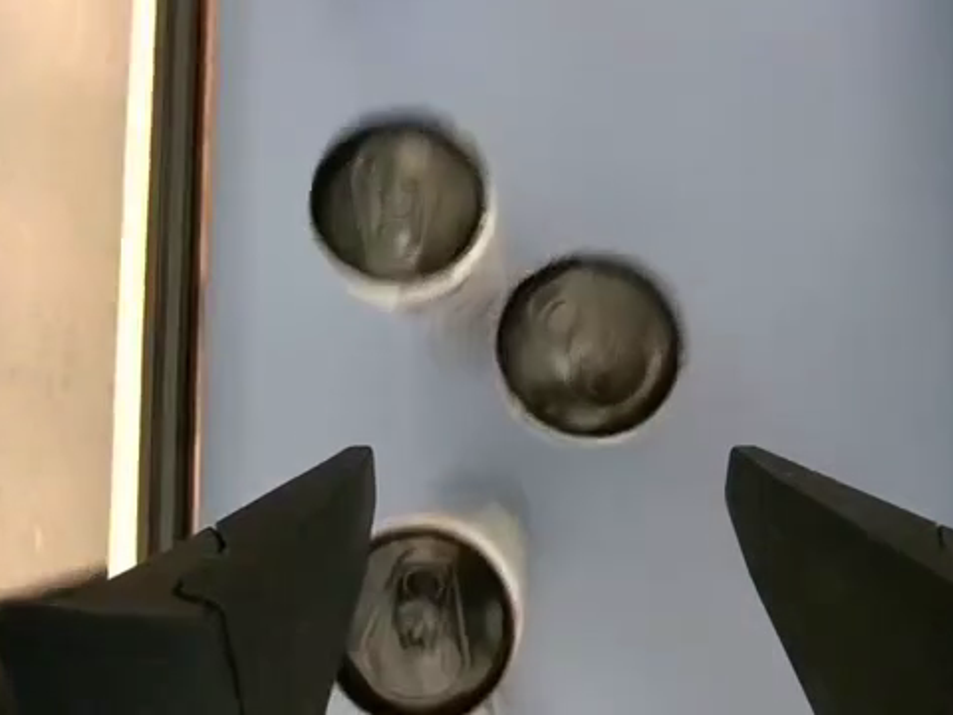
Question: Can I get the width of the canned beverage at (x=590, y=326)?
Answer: about 51mm

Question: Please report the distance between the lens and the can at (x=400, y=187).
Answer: about 192mm

